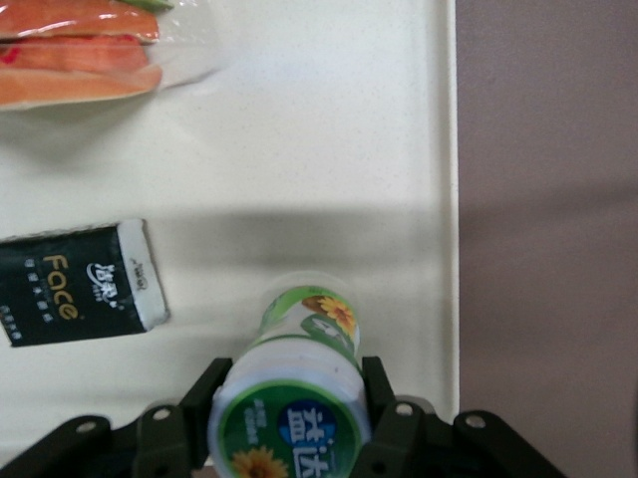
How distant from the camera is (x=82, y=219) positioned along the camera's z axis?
7.77 inches

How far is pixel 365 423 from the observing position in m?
0.117

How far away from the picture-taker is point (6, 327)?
0.184 m

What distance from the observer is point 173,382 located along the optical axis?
216mm

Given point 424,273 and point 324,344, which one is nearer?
point 324,344

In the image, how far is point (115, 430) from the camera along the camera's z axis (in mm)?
105

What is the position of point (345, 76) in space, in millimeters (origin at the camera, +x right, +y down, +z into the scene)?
(10, -74, 173)

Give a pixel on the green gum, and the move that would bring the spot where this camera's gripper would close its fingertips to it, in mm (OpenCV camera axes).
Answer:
[299, 378], offset (3, -12, -41)

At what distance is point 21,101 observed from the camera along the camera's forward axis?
125 millimetres

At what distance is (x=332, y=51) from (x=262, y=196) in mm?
74

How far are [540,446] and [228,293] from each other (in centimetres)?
19.2

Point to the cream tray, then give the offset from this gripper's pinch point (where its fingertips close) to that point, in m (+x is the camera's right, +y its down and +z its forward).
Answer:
[329, 149], offset (0.013, -0.096, 0.026)

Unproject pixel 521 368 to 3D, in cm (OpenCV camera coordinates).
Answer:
(10.5, 6.9, 20.2)

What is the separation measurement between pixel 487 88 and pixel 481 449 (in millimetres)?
148

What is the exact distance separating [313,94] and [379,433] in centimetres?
14.2

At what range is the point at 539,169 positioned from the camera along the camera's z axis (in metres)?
0.178

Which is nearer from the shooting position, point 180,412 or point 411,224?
point 180,412

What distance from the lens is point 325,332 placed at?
0.475 feet

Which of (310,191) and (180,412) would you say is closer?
(180,412)
